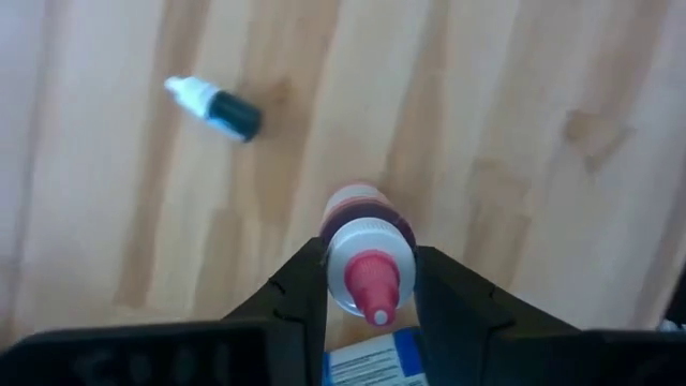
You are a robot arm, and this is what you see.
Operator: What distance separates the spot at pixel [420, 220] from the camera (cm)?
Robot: 19.6 cm
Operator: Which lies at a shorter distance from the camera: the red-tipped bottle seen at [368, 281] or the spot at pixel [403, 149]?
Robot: The red-tipped bottle seen at [368, 281]
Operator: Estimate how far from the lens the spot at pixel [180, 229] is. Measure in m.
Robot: 0.193 m
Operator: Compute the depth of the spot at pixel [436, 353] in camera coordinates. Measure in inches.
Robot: 3.1 in
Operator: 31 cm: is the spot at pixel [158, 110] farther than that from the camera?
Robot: No
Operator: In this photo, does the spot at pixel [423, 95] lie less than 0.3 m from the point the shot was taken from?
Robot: Yes
